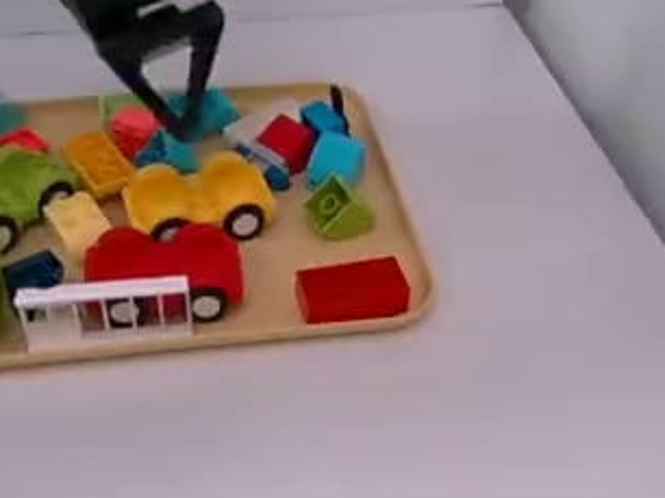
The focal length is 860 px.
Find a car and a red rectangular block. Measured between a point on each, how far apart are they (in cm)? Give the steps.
Car: at (229, 194), depth ≈ 56.5 cm
Red rectangular block: at (368, 290), depth ≈ 51.7 cm
Gap across the image ≈ 11.1 cm
Depth gap = 56.5 − 51.7 = 4.8 cm
Straight-line distance = √(gap across the image² + depth gap²) = √(11.1² + 4.8²) = 12.1 cm
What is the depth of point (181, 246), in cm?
52.8
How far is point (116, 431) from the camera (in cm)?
47.2
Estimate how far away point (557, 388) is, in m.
0.504
